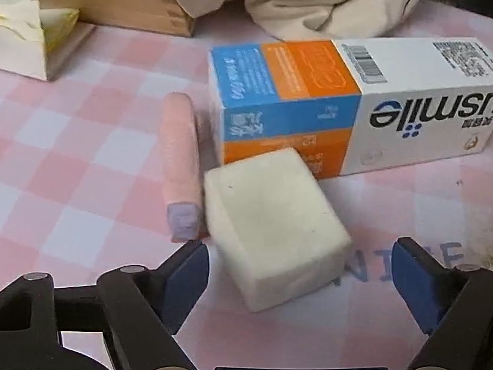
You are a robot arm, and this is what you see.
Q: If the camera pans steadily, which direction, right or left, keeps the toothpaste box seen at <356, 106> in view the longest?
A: right
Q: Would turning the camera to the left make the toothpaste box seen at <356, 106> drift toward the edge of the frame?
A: yes
